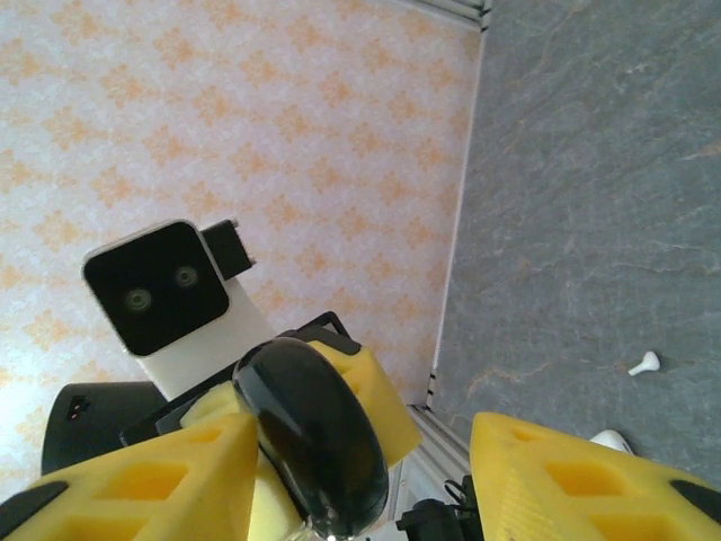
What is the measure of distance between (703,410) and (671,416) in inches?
1.08

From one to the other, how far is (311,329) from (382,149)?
645 mm

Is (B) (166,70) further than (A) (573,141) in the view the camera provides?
Yes

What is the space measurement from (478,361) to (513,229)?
19.7 centimetres

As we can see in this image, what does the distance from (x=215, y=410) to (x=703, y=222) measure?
0.416 meters

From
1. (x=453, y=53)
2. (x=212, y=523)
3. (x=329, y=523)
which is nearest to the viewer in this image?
(x=212, y=523)

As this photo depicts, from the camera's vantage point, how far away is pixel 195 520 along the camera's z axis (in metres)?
0.059

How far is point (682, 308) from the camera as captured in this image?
1.244ft

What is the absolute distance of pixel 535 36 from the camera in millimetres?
597

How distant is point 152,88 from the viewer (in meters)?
0.636

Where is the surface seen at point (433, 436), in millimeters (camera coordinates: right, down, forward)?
(114, 285, 736)

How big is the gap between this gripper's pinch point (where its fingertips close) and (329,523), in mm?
19

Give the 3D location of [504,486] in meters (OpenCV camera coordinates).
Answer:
(0.024, 0.037, 0.074)

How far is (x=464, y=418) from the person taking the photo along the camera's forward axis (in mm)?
660

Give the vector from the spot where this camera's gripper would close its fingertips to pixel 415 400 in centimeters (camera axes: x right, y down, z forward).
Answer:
(9.5, 22.1, 74.9)

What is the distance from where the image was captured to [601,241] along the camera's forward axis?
46.4 cm

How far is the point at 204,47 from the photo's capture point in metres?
0.652

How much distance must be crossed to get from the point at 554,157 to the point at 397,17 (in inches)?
15.74

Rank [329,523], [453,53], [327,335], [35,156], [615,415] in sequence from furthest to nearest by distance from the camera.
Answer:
1. [453,53]
2. [35,156]
3. [615,415]
4. [327,335]
5. [329,523]

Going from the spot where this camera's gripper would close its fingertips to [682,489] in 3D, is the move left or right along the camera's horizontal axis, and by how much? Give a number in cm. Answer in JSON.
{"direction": "right", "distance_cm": 4.4}

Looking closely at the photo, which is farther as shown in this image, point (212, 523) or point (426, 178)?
point (426, 178)

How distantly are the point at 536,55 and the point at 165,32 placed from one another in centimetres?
52.7

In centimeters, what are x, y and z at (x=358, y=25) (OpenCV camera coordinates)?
(-1.0, -40.1, 72.7)

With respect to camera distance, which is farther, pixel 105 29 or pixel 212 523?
pixel 105 29

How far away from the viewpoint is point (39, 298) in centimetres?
61.6

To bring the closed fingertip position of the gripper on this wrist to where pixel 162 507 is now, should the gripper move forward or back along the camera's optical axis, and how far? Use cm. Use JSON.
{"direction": "back", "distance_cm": 3.6}

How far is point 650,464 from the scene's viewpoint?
0.223 feet
